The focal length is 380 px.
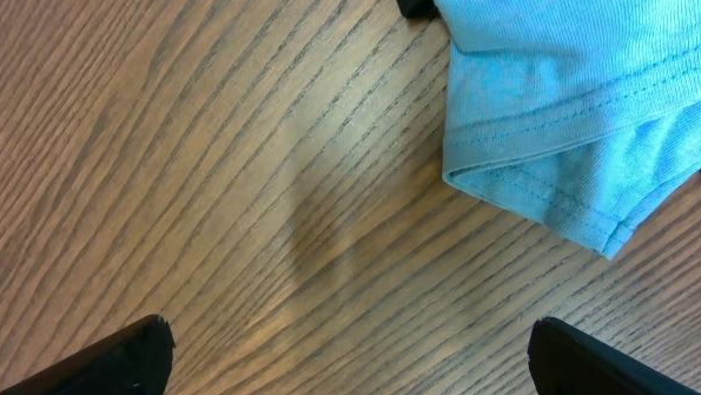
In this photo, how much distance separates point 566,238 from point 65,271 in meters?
0.241

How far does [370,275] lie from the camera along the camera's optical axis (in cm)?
17.0

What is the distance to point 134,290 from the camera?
19.3cm

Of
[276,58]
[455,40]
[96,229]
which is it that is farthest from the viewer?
[96,229]

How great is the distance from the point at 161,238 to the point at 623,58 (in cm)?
20.1

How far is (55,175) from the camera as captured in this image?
0.188 metres

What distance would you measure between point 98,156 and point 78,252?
53 millimetres

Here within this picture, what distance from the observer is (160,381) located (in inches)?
3.56

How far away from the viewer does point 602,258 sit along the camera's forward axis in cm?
15.2

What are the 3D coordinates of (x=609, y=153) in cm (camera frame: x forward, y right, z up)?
(13.4, 9.2, 1.5)

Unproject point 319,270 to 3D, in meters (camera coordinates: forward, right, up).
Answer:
(0.174, -0.014, -0.033)

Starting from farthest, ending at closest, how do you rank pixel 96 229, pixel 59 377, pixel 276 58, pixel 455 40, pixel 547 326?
pixel 96 229 → pixel 276 58 → pixel 455 40 → pixel 547 326 → pixel 59 377

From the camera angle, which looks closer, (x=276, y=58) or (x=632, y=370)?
(x=632, y=370)

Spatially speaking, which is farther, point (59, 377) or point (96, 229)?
point (96, 229)

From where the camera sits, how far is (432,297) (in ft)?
0.549

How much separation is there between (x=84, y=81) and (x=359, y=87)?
0.129 meters

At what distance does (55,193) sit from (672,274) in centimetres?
28.0

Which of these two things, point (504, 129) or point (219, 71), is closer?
point (504, 129)

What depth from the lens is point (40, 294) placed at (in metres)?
0.204

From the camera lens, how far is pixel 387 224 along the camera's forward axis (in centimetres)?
16.4

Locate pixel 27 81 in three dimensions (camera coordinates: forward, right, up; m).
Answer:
(0.181, -0.154, 0.055)

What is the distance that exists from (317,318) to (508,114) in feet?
0.394

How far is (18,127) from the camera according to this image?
186 millimetres
